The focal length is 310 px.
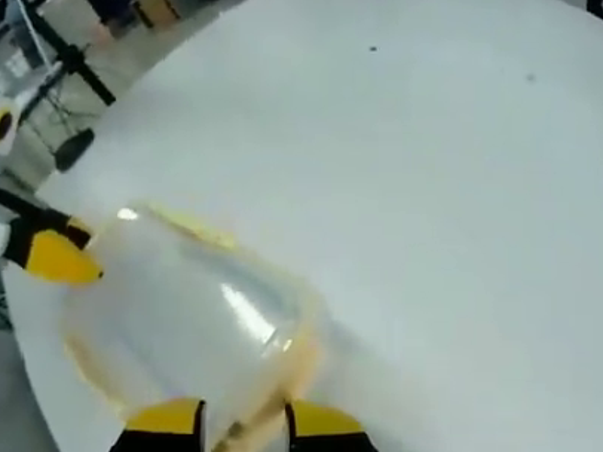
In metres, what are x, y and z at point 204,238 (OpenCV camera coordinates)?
(-0.077, 0.010, 0.241)

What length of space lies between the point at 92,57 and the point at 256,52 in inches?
207.28

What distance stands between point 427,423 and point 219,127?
362 mm

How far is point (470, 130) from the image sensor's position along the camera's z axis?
0.259 metres

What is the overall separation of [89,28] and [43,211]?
5.748 metres

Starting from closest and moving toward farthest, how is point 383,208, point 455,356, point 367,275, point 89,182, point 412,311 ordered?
point 455,356 → point 412,311 → point 367,275 → point 383,208 → point 89,182

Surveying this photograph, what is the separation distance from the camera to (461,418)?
0.145m

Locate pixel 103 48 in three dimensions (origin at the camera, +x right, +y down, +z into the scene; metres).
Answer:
(-3.185, -3.206, 3.988)

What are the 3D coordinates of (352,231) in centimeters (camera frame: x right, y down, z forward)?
(3.9, 0.4, 23.5)

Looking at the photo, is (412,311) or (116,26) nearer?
(412,311)

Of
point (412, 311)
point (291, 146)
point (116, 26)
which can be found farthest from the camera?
point (116, 26)

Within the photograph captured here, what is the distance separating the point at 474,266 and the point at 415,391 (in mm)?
92

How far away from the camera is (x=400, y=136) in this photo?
276 mm

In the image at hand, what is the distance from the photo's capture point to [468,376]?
15.8 centimetres

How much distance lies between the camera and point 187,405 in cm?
8.5

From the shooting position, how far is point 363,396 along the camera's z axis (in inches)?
6.68

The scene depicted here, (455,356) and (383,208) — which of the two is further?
(383,208)

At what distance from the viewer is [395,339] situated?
184 mm

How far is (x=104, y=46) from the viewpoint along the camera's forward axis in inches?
157.17

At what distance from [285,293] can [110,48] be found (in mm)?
5981

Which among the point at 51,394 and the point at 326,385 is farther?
the point at 51,394

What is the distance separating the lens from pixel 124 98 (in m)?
0.561

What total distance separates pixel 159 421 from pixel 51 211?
0.223 metres
